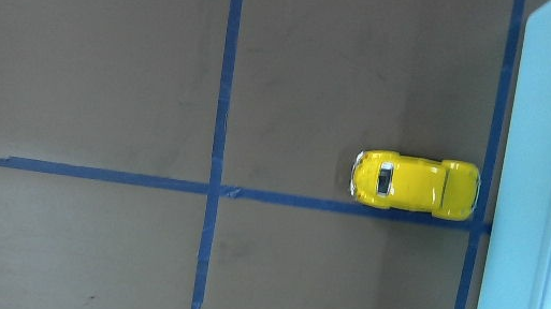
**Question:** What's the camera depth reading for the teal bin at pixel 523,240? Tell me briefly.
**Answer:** About 0.39 m.

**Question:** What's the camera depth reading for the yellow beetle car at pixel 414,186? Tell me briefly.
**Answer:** About 0.41 m.

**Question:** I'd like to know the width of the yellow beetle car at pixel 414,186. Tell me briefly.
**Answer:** Close to 0.04 m.

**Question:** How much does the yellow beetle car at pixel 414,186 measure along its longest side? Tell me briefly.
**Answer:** 0.11 m.

